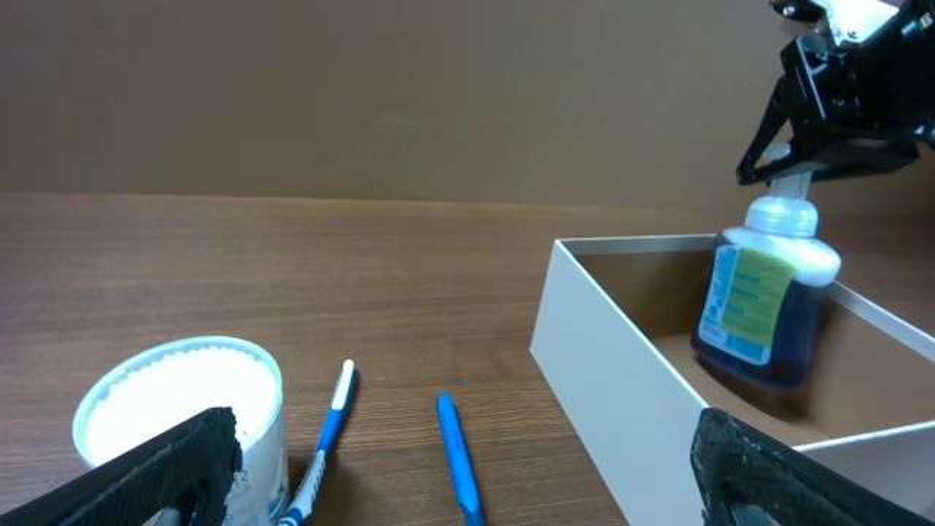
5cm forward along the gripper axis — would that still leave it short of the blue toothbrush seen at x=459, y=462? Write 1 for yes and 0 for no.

1

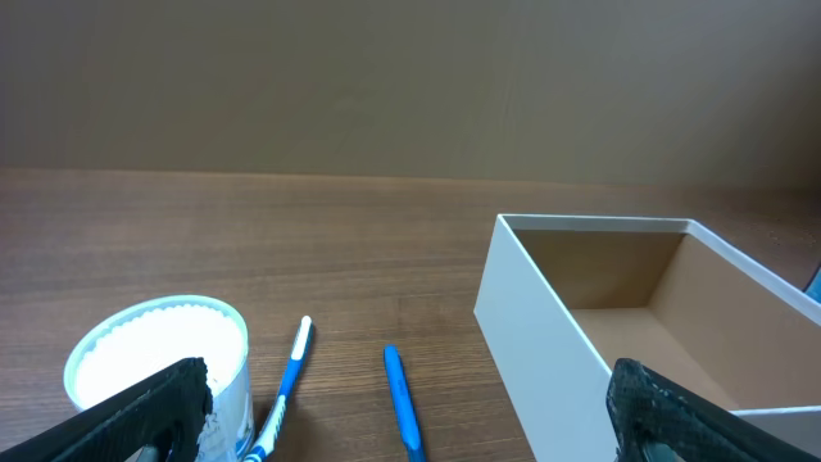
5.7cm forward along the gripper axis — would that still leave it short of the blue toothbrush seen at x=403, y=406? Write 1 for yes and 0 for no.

1

